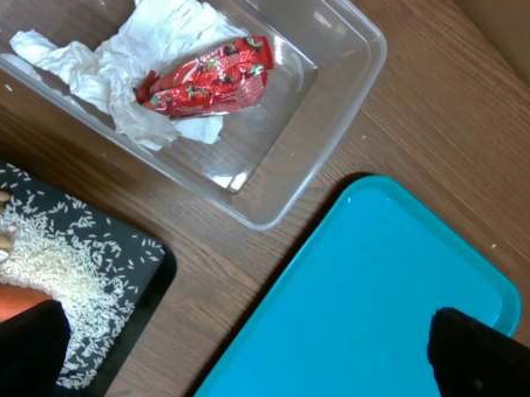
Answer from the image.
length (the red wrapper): 0.112 meters
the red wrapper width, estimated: 0.048 meters
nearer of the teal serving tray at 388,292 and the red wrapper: The red wrapper
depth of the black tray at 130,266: 0.362 meters
